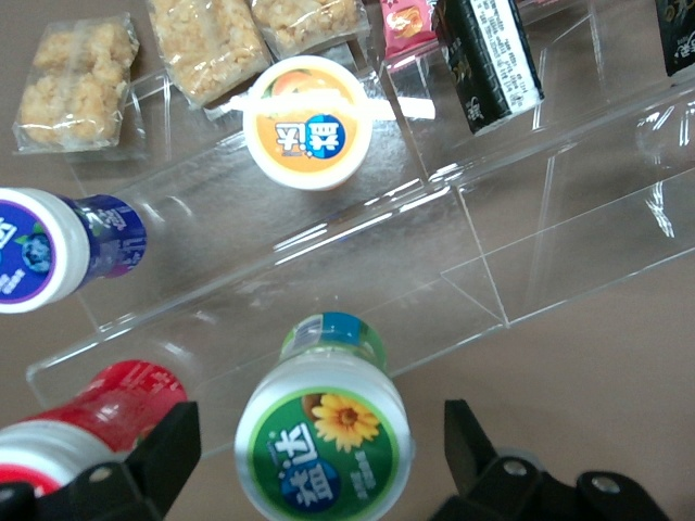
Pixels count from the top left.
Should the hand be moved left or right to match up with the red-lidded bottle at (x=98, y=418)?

left

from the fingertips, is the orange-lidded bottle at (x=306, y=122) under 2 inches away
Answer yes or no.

no

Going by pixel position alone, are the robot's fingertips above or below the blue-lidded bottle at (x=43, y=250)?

below

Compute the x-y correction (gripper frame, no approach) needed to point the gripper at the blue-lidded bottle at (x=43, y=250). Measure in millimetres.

123 millimetres left; 55 millimetres up

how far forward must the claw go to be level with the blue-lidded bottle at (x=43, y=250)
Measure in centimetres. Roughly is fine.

3 centimetres

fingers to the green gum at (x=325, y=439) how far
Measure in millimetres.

32 millimetres

